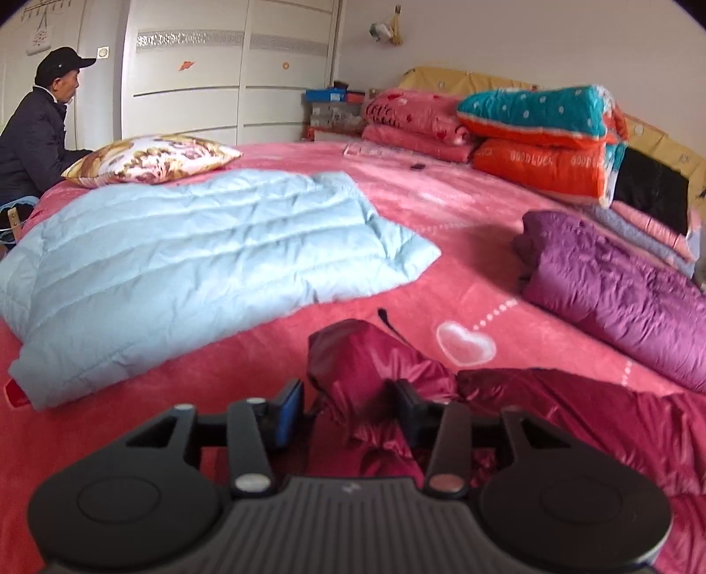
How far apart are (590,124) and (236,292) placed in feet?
3.730

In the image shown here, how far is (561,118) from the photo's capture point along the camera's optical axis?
0.785m

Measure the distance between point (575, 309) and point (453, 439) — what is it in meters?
0.319

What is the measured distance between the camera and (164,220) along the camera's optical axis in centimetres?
23.8

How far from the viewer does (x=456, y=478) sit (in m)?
0.063

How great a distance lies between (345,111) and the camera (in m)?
1.909

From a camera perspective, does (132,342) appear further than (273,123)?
No

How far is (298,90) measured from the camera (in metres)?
2.034

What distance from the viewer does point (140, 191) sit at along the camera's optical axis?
26.7 cm

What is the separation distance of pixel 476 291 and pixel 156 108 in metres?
2.040

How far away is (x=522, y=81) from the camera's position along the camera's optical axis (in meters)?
1.278

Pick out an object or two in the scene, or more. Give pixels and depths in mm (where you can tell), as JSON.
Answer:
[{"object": "pink bed", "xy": [441, 212], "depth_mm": 579}, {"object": "red jacket", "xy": [574, 411]}]

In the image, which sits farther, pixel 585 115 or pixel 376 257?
pixel 585 115

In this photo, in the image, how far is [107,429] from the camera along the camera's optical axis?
14.9 centimetres

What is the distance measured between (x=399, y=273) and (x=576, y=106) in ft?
3.264

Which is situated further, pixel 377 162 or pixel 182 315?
pixel 377 162

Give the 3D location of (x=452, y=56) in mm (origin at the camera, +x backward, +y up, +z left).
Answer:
(-1477, 1528, -611)

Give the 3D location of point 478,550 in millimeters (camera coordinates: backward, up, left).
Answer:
(-43, -42, -22)
